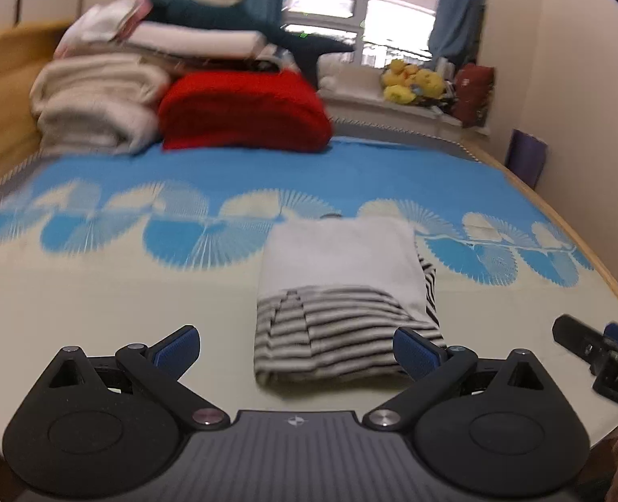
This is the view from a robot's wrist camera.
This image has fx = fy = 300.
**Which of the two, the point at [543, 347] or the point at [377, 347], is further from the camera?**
the point at [543, 347]

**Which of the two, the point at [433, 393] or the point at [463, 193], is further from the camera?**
the point at [463, 193]

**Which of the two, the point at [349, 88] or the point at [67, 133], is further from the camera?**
the point at [349, 88]

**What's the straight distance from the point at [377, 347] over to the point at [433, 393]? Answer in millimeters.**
264 mm

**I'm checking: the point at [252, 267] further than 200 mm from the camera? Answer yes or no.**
yes

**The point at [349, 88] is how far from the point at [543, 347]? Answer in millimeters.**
1452 mm

